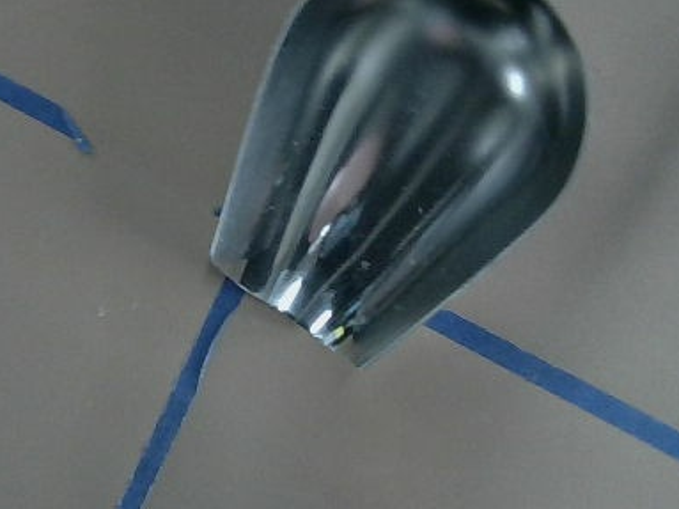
> Quick one: the surface at (355, 194) nearer the lens than the surface at (307, 415)?
a) Yes
b) No
a
> i need the depth for the surface at (617, 440)
a) 12.0 inches
b) 1.6 inches
c) 6.2 inches
d) 3.2 inches
a
> Range to the surface at (335, 470)?
a) 13.0 inches
b) 20.7 inches
c) 33.0 inches
a
> What distance separates the surface at (566, 140) from the camera?
a) 18.9 inches
b) 9.9 inches
b
